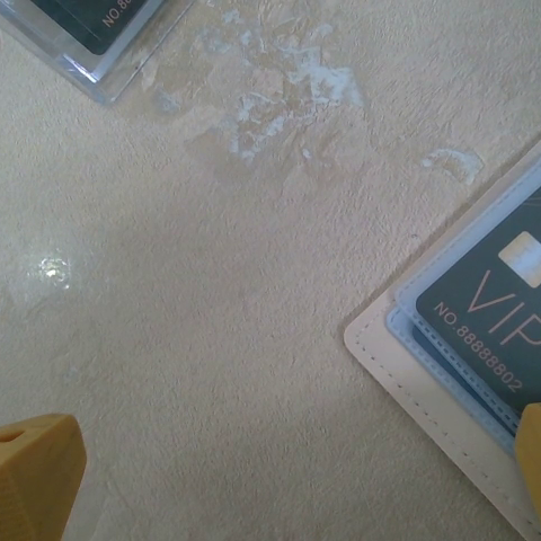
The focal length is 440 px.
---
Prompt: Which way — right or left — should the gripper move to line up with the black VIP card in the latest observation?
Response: left

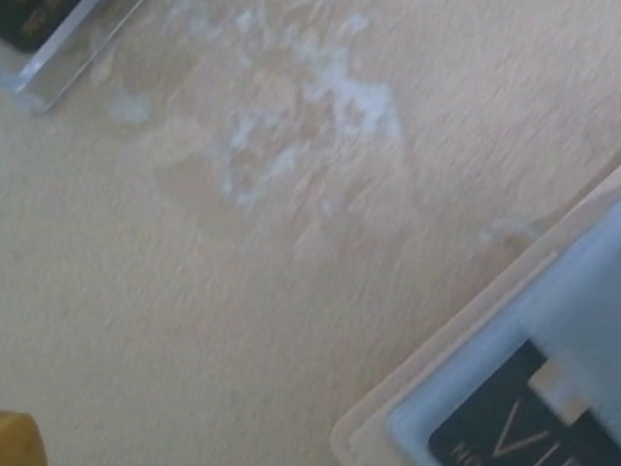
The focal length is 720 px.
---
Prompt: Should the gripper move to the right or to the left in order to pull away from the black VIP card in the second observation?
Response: left

